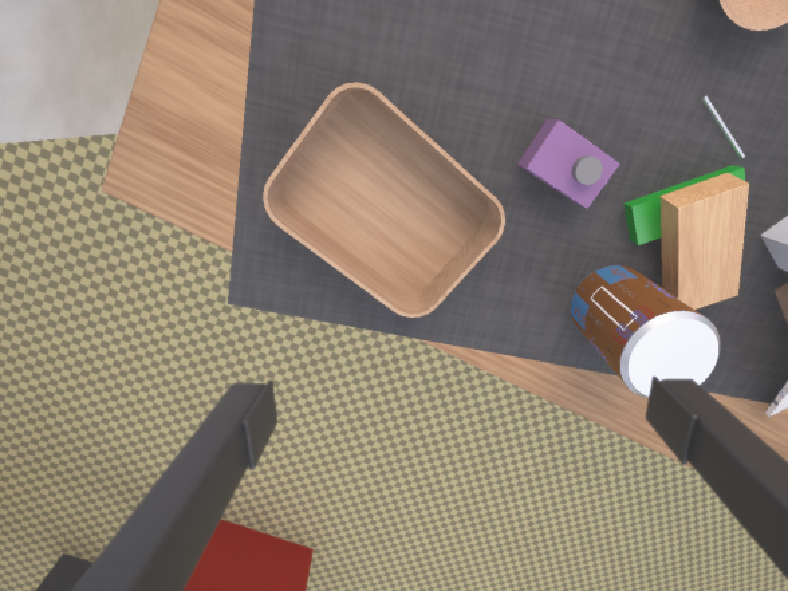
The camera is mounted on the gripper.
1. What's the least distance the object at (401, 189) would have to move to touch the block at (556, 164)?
0.033 meters
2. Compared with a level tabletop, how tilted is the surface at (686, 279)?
12 deg
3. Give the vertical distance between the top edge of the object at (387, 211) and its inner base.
0.050 meters
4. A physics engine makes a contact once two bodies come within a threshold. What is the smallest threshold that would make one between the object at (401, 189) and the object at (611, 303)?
0.105 meters
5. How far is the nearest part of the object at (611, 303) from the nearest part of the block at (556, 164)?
0.066 meters
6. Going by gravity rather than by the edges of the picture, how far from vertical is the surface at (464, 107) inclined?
90 deg
